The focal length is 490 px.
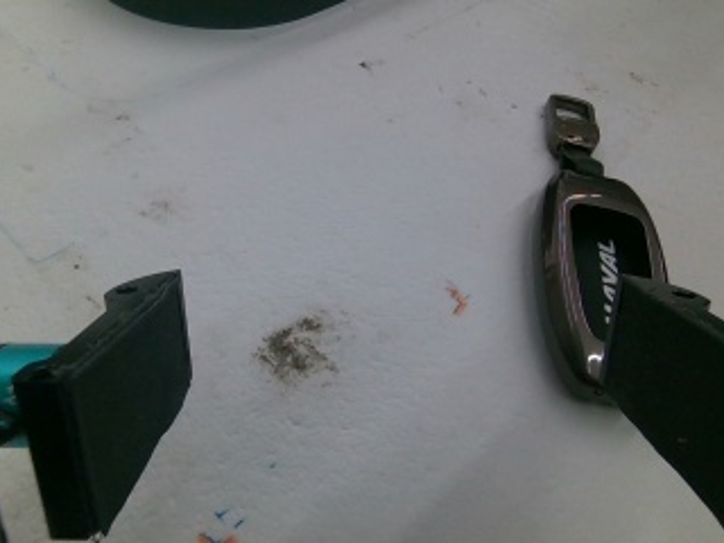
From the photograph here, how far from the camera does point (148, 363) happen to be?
0.261 ft

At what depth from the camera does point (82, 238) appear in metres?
0.163

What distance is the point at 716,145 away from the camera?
239 mm

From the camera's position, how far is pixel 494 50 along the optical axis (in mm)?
267

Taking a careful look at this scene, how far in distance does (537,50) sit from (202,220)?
21.1cm

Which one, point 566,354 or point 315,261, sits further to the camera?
point 315,261

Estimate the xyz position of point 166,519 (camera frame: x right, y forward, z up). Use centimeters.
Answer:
(-4.8, 11.7, -6.0)

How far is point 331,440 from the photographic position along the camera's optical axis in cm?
13.4

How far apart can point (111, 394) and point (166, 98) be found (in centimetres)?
17.8

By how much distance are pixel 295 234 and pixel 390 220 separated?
0.118 ft

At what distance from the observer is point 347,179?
0.637 feet

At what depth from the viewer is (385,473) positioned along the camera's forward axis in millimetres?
131

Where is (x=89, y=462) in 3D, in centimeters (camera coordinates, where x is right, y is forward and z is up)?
(-3.6, 6.2, -2.5)

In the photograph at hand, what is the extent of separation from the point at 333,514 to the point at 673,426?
8.0 centimetres

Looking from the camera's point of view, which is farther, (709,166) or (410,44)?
(410,44)

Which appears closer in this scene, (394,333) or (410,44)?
(394,333)

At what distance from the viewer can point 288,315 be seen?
15.5 centimetres

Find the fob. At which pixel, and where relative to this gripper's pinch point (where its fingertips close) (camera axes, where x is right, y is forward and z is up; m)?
(584, 261), offset (0.068, 0.051, 0.011)
